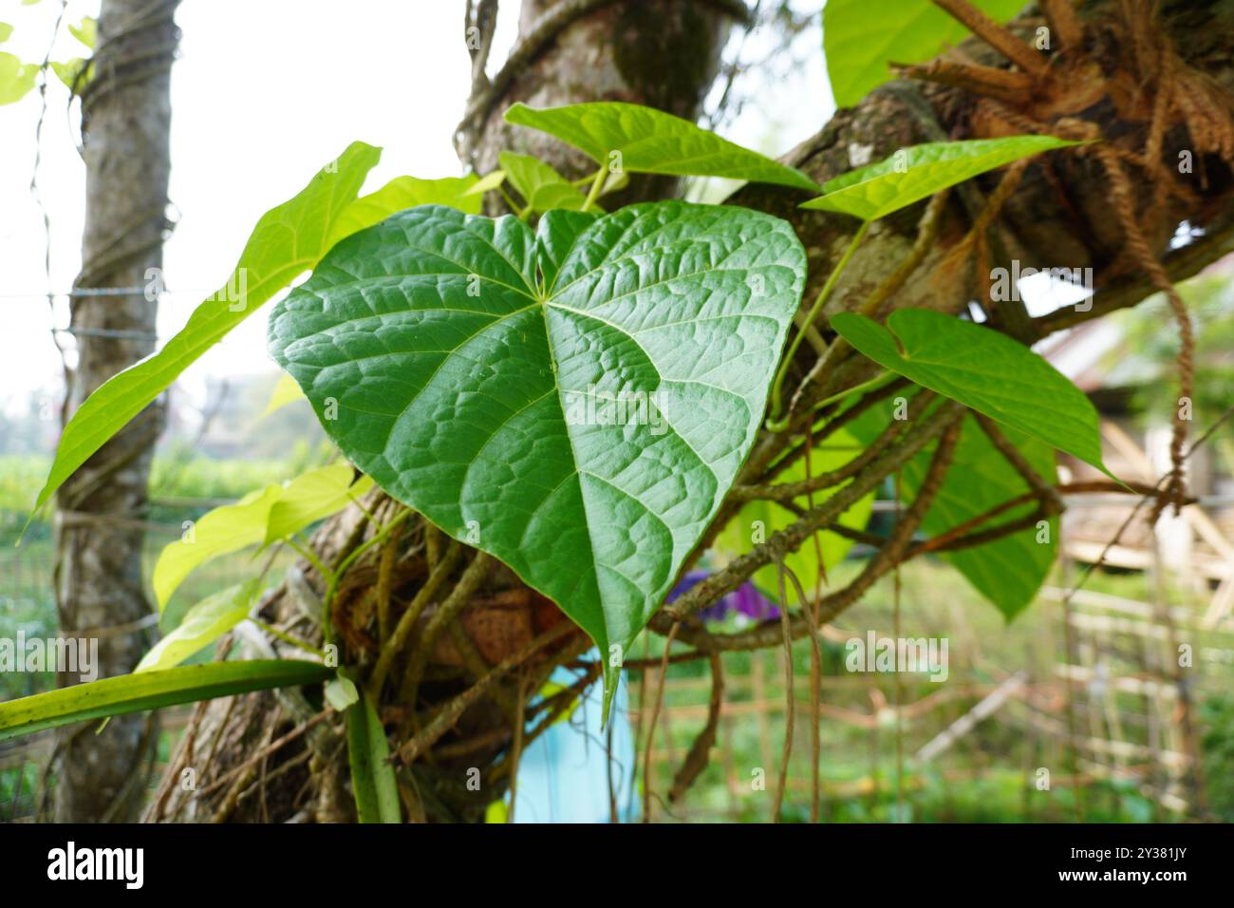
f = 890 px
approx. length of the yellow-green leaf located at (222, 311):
14 cm
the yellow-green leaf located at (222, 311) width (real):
10 cm
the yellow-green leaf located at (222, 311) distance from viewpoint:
24 cm
